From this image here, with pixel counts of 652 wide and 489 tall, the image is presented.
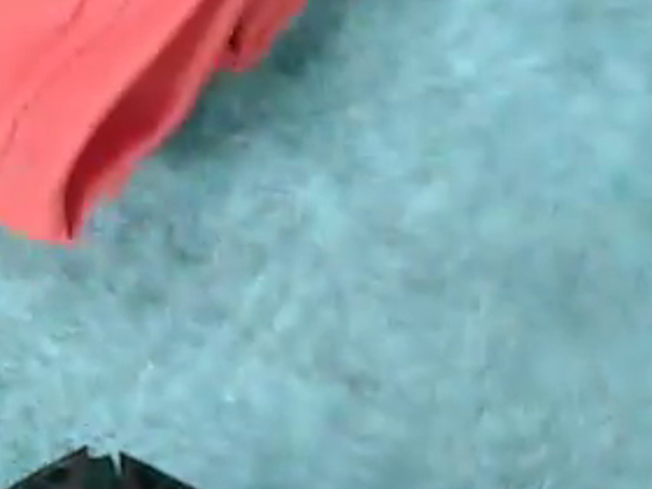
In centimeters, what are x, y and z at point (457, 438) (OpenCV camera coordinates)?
(2.7, 4.1, 22.5)

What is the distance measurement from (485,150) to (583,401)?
5.9cm

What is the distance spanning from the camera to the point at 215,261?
20.6 cm

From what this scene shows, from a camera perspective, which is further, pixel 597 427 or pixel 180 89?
pixel 597 427

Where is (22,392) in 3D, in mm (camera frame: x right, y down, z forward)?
(-63, 31, 214)

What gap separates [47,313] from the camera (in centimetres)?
20.7

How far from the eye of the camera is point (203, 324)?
0.690 feet

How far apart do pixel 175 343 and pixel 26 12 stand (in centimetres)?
7.1

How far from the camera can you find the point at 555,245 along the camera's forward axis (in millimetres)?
210

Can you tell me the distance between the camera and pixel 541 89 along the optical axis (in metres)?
0.199

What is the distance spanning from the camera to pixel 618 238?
211 millimetres

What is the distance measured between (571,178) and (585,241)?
1.3cm

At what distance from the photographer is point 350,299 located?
211 mm

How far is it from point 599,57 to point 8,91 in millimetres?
103

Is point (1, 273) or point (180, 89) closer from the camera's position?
point (180, 89)

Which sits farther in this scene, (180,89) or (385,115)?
(385,115)

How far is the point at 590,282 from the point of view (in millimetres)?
214

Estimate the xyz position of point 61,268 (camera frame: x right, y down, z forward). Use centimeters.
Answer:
(-5.2, 0.5, 20.4)

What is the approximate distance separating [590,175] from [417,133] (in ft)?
0.109

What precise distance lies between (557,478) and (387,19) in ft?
0.343

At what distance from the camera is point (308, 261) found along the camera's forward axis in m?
0.207
